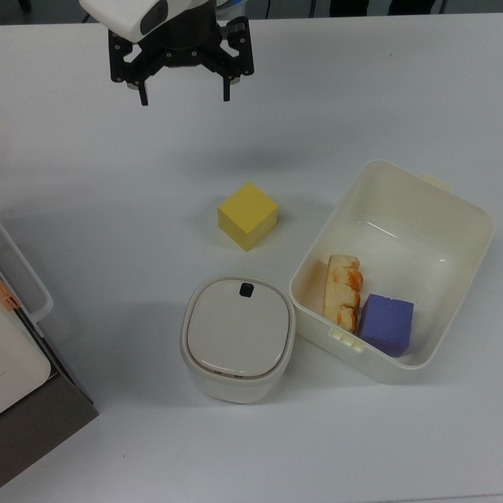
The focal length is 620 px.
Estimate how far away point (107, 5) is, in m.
0.502
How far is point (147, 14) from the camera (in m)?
0.502
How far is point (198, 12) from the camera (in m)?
0.555
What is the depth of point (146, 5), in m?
0.499
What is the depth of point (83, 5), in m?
0.514
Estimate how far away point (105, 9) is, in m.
0.502
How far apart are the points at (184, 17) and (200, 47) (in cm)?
7.3
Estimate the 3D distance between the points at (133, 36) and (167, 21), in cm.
6.0
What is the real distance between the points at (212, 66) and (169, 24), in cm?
9.2
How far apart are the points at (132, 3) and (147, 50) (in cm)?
12.2
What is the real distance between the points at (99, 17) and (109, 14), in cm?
1.2
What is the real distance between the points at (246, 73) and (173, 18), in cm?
13.0
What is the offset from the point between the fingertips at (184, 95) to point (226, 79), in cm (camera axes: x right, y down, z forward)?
4.9, -0.8, -3.3
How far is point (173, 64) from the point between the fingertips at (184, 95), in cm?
6.7
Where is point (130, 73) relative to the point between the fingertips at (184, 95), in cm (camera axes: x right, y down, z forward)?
-5.2, -0.9, -5.3
